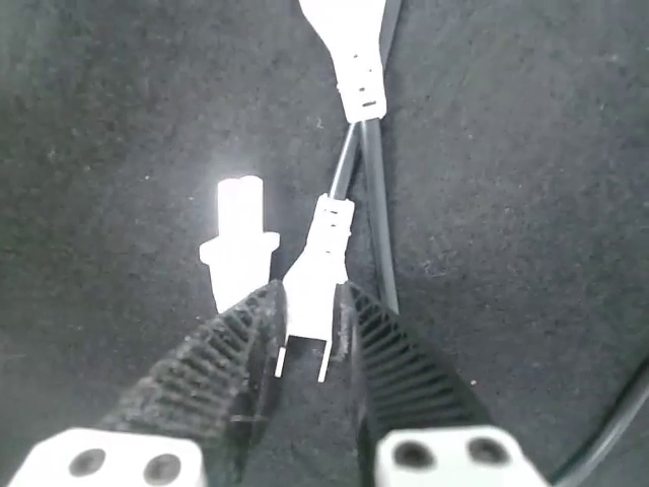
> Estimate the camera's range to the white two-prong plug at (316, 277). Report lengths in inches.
4.9 inches
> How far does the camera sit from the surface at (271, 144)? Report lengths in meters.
0.119 meters
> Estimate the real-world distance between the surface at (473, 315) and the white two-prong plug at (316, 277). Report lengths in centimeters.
4.6 centimeters
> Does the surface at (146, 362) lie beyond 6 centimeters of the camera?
yes
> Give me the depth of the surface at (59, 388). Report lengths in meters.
0.145 meters
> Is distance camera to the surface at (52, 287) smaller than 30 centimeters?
yes
